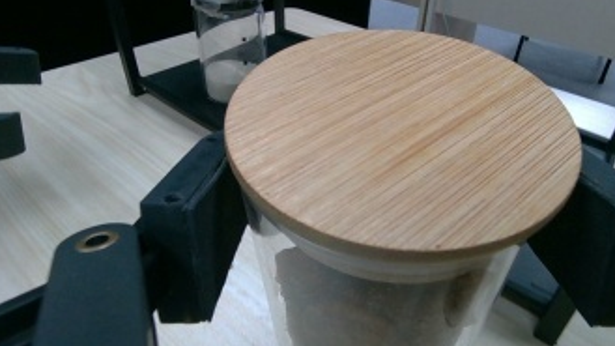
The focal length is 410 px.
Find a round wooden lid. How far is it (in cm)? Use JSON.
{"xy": [402, 141], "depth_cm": 7.1}
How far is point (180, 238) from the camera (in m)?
0.067
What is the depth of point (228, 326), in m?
0.203
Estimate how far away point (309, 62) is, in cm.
9.0
